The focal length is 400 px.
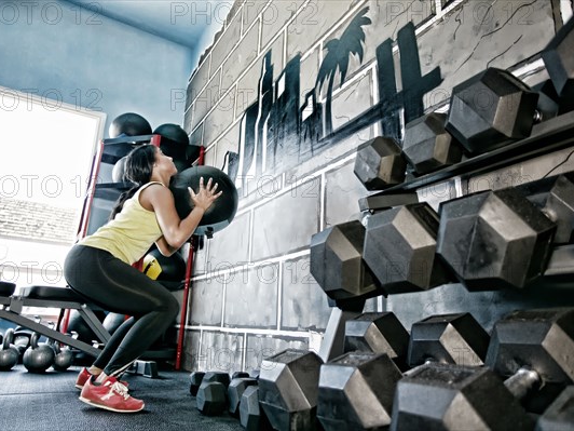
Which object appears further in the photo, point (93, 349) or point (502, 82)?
point (93, 349)

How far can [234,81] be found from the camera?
8.18ft

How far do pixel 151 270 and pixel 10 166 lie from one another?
1632 millimetres

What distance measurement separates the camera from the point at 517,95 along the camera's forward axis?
611 millimetres

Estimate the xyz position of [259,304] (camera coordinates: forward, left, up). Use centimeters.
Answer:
(168, 12, -37)

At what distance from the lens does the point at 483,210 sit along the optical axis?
0.54m

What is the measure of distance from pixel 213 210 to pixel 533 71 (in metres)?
1.15

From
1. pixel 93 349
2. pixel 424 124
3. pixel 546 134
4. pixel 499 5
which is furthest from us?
pixel 93 349

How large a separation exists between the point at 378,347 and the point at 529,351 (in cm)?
28

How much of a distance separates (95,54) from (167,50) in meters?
0.67

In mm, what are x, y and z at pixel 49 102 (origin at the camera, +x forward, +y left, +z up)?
(3257, 1989, 947)

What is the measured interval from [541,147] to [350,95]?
81 cm

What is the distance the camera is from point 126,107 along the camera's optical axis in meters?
3.55

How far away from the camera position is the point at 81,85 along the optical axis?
340 cm

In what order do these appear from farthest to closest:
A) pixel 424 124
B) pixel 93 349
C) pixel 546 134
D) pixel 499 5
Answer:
pixel 93 349 → pixel 499 5 → pixel 424 124 → pixel 546 134

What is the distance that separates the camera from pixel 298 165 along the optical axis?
158 centimetres

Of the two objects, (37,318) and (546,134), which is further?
(37,318)

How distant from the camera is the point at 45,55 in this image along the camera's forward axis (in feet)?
10.7

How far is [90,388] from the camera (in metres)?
1.18

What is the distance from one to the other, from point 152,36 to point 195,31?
465 mm

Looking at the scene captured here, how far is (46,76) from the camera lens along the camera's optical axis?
3.24 meters

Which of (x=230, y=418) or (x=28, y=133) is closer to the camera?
(x=230, y=418)

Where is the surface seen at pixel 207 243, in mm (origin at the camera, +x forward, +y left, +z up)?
(2421, 488, -172)
